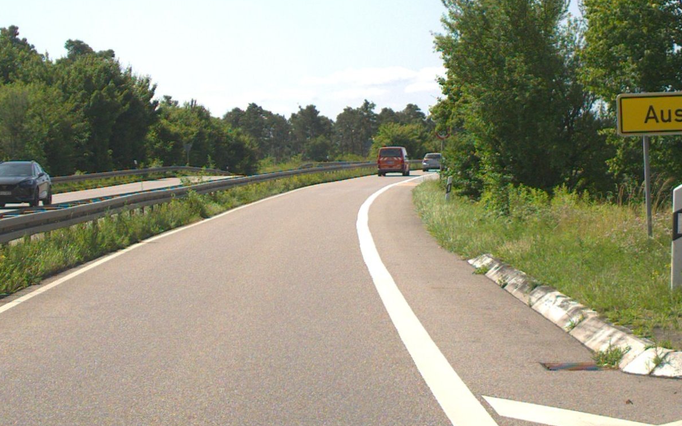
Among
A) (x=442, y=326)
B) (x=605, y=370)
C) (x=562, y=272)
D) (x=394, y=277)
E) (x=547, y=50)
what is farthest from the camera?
(x=547, y=50)

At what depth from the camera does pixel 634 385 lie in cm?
1338

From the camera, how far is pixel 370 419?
11721 millimetres

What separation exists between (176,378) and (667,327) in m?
4.07

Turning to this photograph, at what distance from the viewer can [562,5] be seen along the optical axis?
45200mm

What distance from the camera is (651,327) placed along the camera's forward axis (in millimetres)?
15529

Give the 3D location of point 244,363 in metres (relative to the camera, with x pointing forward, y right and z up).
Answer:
(14.87, -0.73, -1.14)

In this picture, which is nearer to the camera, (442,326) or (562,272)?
(442,326)

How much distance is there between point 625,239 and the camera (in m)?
26.1

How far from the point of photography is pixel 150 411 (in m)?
12.1

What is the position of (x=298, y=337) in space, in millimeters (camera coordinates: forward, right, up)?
(16998, -374, -1074)

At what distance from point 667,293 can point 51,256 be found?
1004cm

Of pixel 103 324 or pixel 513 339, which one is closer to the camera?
pixel 513 339

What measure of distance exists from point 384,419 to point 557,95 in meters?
33.3

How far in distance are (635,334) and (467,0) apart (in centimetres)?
3083

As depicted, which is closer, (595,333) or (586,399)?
(586,399)

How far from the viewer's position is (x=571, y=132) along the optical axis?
1727 inches

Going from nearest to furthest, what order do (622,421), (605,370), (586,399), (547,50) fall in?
(622,421), (586,399), (605,370), (547,50)

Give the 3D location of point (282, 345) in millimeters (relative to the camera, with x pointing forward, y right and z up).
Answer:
(16290, -483, -1089)

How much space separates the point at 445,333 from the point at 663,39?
17.9 metres

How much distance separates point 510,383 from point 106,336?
191 inches

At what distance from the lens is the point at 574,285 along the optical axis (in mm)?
20085

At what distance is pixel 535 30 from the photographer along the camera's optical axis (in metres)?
45.0
